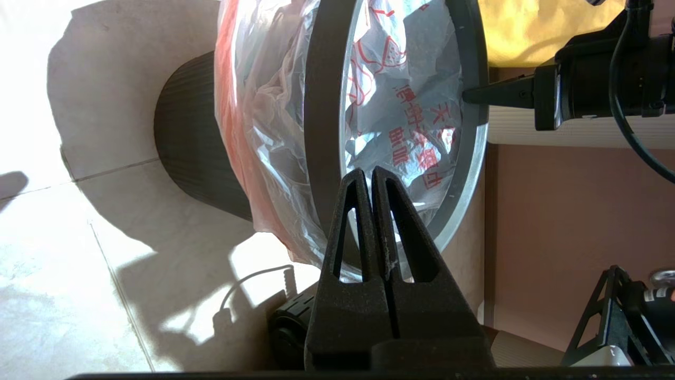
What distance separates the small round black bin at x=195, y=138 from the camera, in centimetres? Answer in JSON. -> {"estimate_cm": 32.8}
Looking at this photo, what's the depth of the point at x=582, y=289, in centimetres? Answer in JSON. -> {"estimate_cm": 104.6}
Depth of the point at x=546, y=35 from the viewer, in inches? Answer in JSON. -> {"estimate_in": 27.2}
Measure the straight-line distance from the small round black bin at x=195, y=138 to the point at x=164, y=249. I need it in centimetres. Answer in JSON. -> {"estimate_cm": 16.1}
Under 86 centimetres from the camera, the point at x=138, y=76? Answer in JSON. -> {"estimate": true}
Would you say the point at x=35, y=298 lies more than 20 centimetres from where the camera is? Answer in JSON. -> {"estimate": true}
